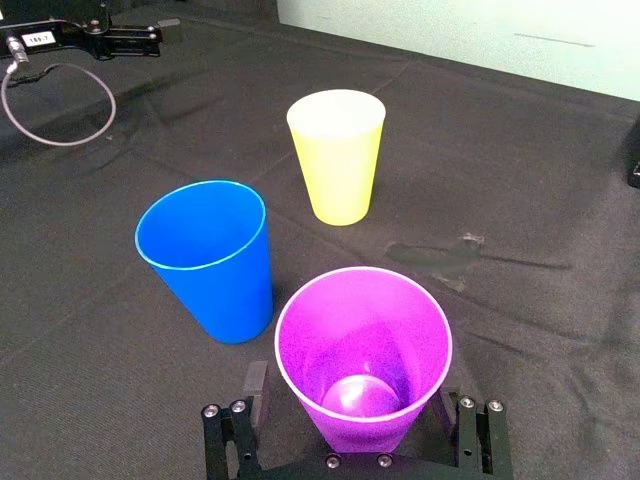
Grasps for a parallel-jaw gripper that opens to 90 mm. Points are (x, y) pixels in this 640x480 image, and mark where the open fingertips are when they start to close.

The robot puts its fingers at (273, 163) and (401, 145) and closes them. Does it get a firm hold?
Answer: Yes

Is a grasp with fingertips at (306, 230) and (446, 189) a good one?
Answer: No

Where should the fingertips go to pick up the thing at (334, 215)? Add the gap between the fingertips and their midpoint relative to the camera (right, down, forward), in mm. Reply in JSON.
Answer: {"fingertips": [[277, 153], [398, 146]], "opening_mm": 85, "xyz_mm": [10, -67, 274]}

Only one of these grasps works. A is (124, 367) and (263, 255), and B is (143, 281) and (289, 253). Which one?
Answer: B

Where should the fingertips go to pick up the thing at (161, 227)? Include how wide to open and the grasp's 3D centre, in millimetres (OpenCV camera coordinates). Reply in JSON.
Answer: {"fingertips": [[136, 289], [289, 232]], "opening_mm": 85, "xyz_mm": [-57, 7, 211]}

